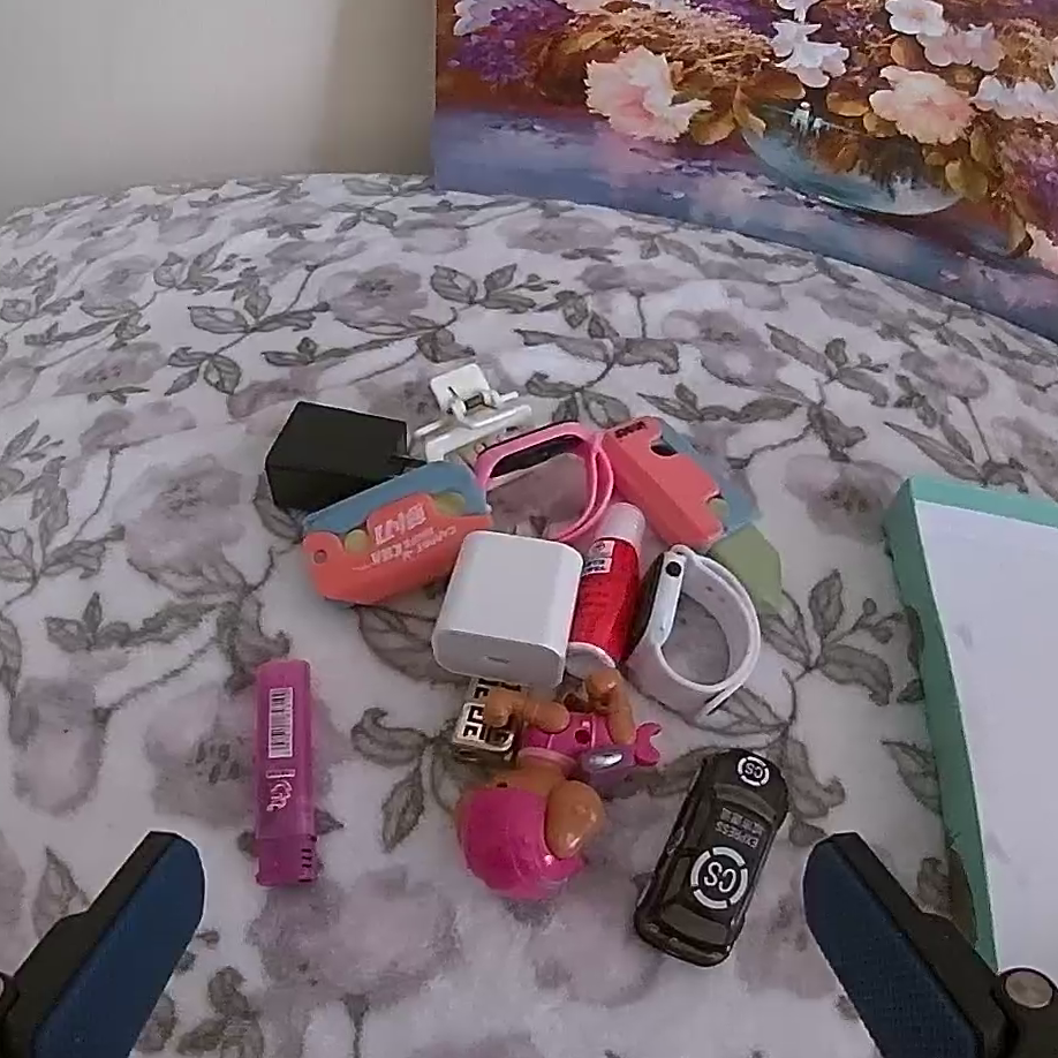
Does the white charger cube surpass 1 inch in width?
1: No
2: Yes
2
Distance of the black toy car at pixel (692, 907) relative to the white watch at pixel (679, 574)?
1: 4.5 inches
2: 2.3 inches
1
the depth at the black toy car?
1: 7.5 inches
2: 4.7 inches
1
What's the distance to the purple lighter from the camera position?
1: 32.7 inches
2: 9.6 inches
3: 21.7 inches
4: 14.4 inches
2
